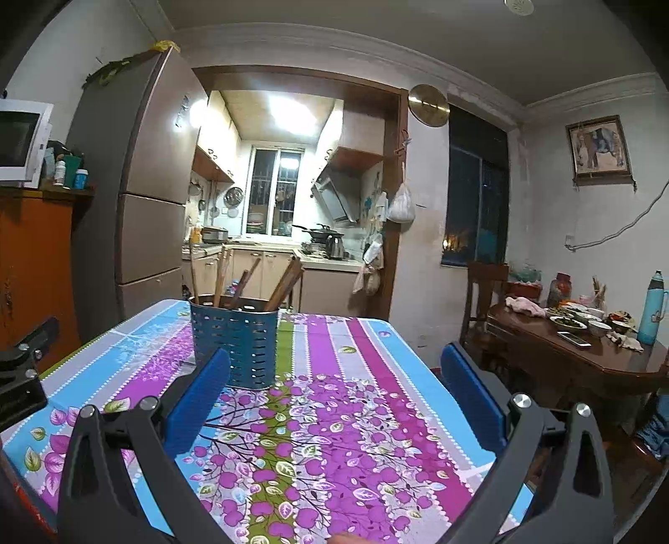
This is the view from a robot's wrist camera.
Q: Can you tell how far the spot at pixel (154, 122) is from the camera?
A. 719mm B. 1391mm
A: A.
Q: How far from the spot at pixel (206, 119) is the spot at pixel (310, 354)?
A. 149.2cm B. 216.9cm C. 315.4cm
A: B.
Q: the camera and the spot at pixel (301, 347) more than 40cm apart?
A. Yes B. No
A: A.
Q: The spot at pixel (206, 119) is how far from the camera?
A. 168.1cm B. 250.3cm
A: A.
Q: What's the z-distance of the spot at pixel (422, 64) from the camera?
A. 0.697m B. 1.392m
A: B.
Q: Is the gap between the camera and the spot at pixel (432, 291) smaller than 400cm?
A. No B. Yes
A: B.
